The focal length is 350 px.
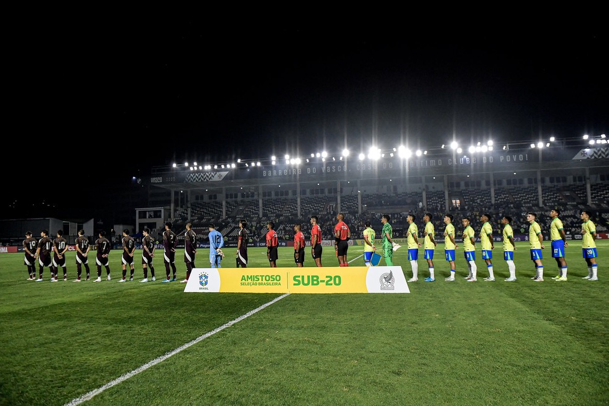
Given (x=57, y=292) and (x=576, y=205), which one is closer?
(x=57, y=292)

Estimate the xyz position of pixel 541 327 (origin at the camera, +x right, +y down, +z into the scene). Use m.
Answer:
(3.78, 1.98, 5.52)

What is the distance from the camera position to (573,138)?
39.8 metres

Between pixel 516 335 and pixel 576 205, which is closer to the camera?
pixel 516 335

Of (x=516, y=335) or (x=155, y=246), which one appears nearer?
(x=516, y=335)

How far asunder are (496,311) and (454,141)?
42773 millimetres

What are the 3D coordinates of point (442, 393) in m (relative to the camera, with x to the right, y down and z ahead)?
(1.32, 1.82, 3.31)

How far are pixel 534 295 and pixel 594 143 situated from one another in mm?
43071

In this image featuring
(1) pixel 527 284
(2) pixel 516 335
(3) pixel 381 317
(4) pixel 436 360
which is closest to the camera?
(4) pixel 436 360

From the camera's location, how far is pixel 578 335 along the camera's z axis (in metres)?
5.01

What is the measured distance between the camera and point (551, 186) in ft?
161

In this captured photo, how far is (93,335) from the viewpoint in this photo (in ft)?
18.4

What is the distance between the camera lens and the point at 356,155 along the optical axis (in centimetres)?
4490

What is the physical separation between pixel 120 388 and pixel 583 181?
6070cm

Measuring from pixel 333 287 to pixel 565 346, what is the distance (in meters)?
5.09

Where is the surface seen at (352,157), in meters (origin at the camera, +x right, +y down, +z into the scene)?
(6.26, -5.89, 45.18)

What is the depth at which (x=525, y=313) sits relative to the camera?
21.1 feet

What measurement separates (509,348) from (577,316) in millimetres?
2599

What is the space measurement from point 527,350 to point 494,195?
50.3 metres

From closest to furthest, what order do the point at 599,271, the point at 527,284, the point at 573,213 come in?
the point at 527,284 → the point at 599,271 → the point at 573,213

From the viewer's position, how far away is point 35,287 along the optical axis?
470 inches

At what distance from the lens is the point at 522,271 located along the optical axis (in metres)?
12.9

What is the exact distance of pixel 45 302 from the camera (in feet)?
29.1
